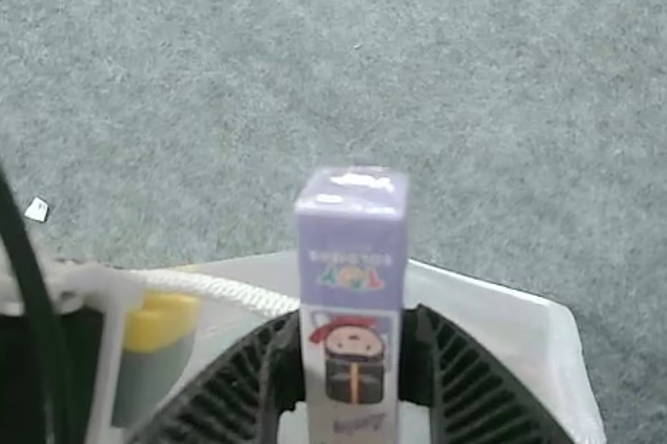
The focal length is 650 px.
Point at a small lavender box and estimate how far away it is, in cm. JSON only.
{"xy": [352, 209], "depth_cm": 10.7}
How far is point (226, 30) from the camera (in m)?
0.395
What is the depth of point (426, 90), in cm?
36.0
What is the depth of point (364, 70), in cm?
37.1
